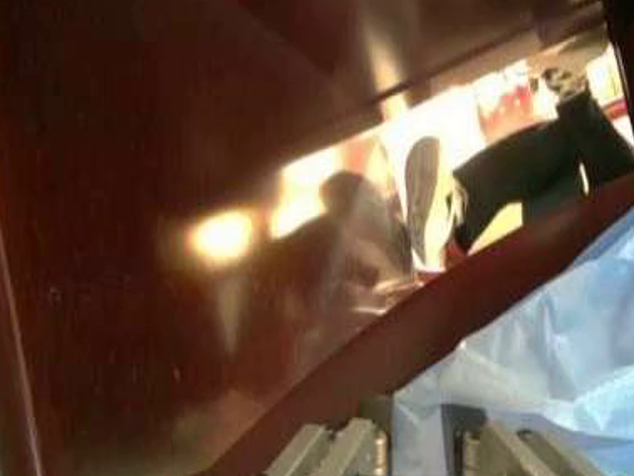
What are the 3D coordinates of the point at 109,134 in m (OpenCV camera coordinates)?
(-0.161, -0.061, 0.457)

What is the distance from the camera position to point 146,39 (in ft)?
1.744

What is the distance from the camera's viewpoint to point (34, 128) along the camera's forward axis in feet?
1.277

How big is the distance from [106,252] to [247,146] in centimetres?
27.6

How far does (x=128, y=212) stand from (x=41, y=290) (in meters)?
0.106

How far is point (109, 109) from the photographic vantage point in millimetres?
463

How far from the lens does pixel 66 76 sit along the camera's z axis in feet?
1.394

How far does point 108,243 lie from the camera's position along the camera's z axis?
43.2 centimetres

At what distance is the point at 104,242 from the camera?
42.8 cm

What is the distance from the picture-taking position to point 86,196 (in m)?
0.419

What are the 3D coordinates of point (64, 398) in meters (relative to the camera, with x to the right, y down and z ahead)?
(-0.155, 0.075, 0.364)

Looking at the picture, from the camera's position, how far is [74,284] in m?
0.392

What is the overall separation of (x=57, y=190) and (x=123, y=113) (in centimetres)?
9.9

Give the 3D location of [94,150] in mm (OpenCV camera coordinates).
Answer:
(-165, -50, 439)

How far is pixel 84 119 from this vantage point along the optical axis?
43.4 centimetres
